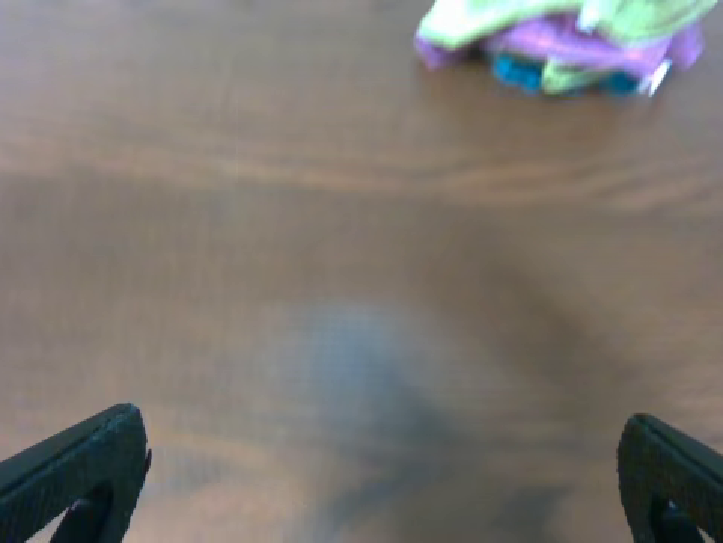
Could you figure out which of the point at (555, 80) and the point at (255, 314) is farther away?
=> The point at (555, 80).
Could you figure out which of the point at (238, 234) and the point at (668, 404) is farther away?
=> The point at (238, 234).
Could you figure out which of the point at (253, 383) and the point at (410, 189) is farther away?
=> The point at (410, 189).
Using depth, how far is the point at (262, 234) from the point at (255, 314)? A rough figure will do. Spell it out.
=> Fifty-seven millimetres.
